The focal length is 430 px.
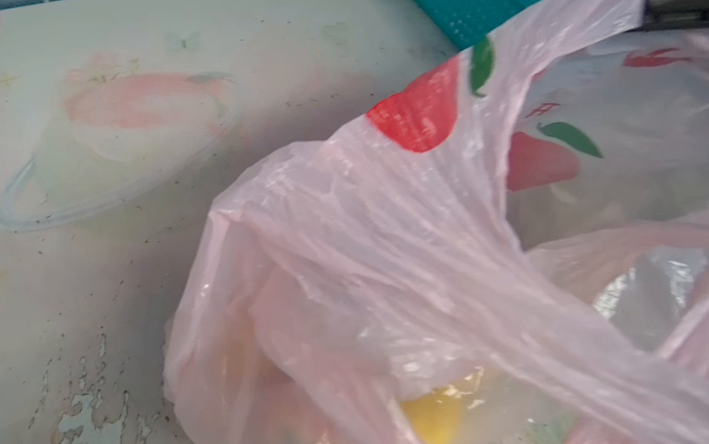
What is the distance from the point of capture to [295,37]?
0.531m

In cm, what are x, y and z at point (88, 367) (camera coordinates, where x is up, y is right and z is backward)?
(-10.1, -19.7, -28.6)

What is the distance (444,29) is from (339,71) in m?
0.172

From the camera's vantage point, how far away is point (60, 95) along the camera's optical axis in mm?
392

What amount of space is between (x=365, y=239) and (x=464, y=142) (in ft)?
0.153

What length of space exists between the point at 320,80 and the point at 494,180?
15.05 inches

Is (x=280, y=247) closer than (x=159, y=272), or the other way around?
(x=280, y=247)

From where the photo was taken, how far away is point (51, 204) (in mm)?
335

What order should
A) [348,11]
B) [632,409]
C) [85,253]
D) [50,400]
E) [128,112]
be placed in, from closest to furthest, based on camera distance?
[632,409] → [50,400] → [85,253] → [128,112] → [348,11]

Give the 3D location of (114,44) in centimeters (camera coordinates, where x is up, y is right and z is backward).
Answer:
(18.8, -27.3, -44.5)

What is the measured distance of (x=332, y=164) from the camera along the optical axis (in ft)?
0.537

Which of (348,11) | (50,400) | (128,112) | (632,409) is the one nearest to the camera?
(632,409)

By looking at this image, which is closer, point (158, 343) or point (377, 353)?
point (377, 353)

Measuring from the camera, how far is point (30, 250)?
31.1 cm

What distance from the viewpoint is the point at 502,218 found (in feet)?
0.513

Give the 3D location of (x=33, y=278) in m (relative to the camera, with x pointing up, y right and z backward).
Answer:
(-0.043, -0.258, -0.302)

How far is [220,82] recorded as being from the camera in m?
0.461

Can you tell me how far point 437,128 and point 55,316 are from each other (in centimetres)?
30.5

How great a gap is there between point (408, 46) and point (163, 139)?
0.337 metres

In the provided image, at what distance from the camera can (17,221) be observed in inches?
12.54

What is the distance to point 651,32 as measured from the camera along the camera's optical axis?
0.696ft

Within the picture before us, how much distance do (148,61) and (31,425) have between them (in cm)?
35.5

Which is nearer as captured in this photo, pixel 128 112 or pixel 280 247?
pixel 280 247
